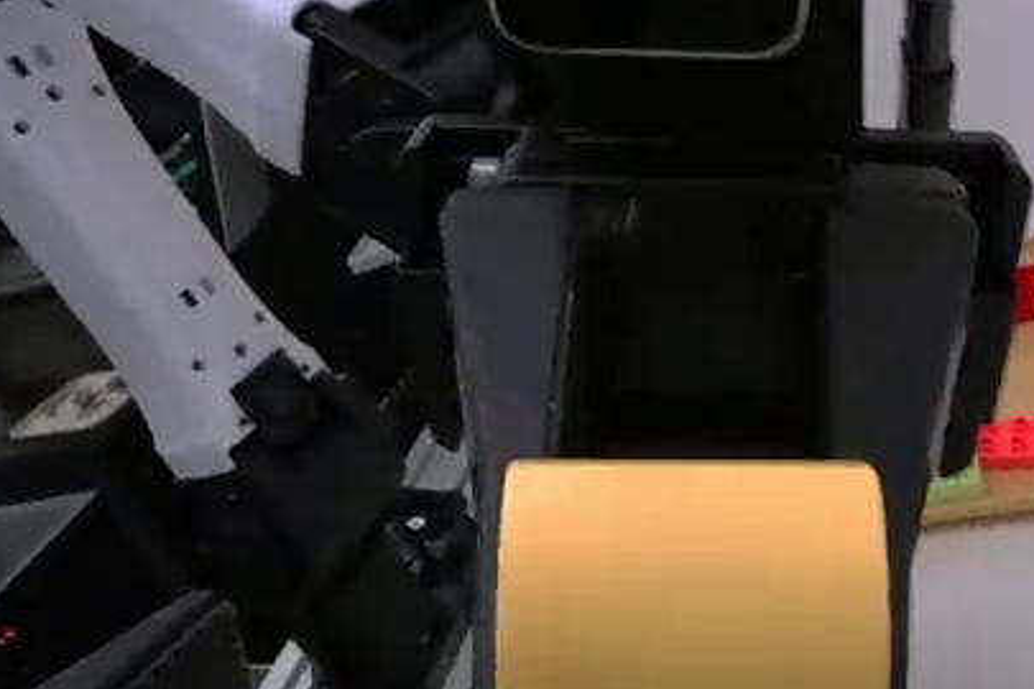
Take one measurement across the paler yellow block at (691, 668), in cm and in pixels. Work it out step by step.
Real size ≈ 3.0 cm
Opposite edges: (496, 668), (889, 668)
Size in the image = 889 − 496 = 393 px
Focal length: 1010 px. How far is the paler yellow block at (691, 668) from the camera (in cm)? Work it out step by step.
Depth = focal length × real size / size in the image = 1010 × 3.0 / 393 = 7.7 cm
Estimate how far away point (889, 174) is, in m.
0.151
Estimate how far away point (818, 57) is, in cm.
14.9
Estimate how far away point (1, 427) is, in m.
1.663
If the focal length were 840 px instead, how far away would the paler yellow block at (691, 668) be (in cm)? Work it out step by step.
Depth = focal length × real size / size in the image = 840 × 3.0 / 393 = 6.4 cm
